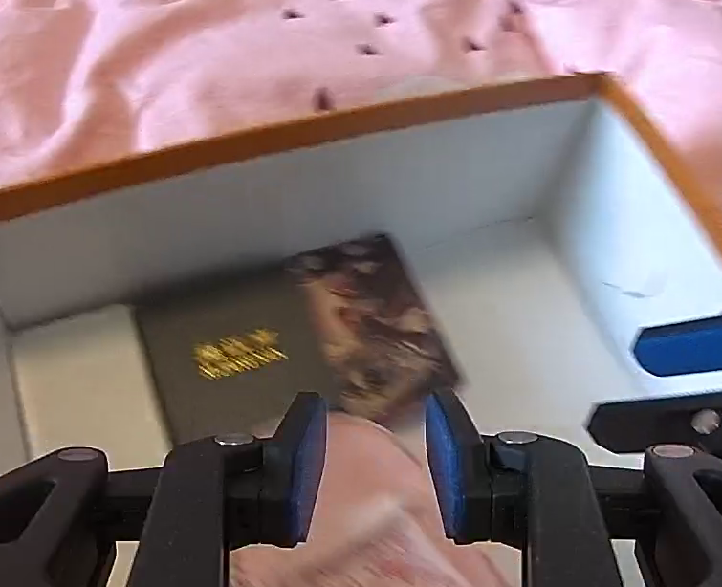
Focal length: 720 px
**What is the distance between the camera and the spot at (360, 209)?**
30.8 cm.

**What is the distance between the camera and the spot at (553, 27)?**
42.5 cm.

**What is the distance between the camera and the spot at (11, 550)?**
6.9 cm.

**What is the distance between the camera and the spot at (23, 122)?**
33.2 cm.

